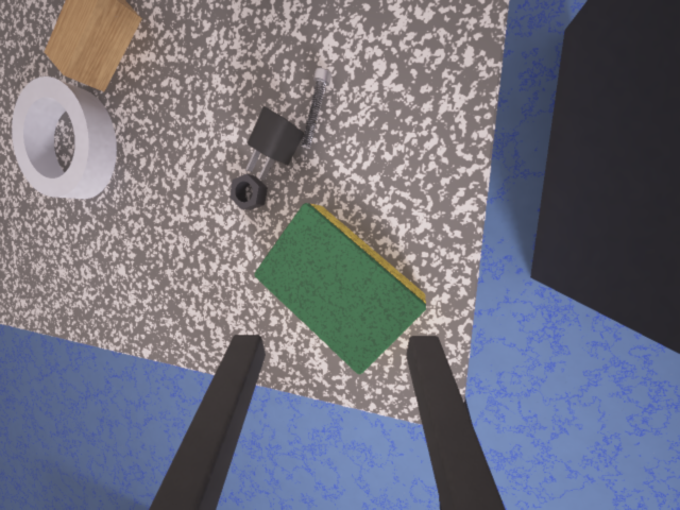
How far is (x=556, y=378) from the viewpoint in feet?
2.99

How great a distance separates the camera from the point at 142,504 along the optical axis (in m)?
1.62

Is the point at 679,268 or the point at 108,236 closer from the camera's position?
the point at 108,236

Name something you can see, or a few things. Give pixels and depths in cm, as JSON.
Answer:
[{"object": "sponge", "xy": [340, 287], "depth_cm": 18.8}, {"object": "bolt", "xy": [318, 98], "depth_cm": 19.8}, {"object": "nut", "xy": [241, 188], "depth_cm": 22.9}, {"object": "block", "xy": [91, 39], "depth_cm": 23.1}, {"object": "plug", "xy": [273, 140], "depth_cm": 18.5}]

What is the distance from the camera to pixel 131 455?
1.60m

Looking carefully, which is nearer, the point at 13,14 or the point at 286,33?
the point at 286,33

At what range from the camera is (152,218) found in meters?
0.27

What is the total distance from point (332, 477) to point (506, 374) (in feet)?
2.94

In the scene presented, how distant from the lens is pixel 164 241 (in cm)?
26.8

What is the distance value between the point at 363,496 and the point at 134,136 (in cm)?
152.8

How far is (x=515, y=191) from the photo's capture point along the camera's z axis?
0.88 metres

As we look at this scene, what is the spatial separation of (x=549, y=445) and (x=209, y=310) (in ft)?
4.14

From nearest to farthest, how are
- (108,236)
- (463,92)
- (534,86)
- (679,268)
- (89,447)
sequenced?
(463,92), (108,236), (679,268), (534,86), (89,447)

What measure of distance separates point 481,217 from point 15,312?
56.4 cm

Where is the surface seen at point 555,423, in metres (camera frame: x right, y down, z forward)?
(0.747, 0.584, 0.930)

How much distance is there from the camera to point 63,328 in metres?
0.33

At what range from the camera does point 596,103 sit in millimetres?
616

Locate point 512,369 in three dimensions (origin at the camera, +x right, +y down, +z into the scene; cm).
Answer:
(61.0, 40.4, 94.7)
